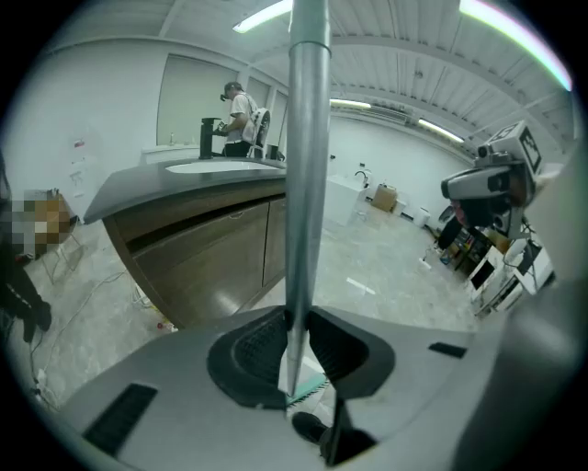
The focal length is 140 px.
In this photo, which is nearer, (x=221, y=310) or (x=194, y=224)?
(x=194, y=224)

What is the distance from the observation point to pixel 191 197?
21.0 cm

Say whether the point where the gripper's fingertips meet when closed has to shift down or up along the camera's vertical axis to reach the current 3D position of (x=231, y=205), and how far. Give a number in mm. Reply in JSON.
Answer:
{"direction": "up", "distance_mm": 132}

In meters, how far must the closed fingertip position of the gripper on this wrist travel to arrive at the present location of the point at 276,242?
0.491

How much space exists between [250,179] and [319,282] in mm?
960

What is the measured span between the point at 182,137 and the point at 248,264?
3.068m

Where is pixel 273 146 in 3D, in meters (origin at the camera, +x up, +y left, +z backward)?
(2.781, 0.703, -3.813)

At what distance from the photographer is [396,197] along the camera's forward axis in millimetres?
3655

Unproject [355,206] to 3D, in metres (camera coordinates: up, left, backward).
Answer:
(0.460, -0.900, -1.995)

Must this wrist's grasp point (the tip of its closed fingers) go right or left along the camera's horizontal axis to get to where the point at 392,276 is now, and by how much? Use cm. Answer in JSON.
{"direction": "right", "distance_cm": 103.9}

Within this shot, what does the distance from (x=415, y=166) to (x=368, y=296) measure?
4.665 m

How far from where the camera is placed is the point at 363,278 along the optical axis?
3.947 ft

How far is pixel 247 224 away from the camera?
1.281 feet

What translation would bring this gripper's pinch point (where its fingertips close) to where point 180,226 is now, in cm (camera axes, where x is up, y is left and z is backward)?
(7.3, 23.6, -11.7)

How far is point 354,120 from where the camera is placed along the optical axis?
12.121 feet

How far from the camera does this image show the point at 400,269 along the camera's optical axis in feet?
4.654

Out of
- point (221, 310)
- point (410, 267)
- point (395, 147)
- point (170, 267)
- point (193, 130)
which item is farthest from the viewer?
point (395, 147)

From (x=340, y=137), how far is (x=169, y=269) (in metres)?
5.636

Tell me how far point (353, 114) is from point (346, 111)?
0.248 m

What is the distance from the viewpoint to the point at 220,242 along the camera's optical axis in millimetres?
328

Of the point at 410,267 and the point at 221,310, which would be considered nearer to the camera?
the point at 221,310

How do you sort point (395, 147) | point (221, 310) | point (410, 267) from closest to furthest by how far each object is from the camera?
point (221, 310) < point (410, 267) < point (395, 147)

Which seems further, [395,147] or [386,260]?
[395,147]

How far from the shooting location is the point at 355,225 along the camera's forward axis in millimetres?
2213

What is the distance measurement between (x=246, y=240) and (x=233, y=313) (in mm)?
363

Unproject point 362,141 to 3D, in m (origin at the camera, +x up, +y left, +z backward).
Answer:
(3.209, -2.226, -3.852)

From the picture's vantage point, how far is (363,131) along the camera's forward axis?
3.694m
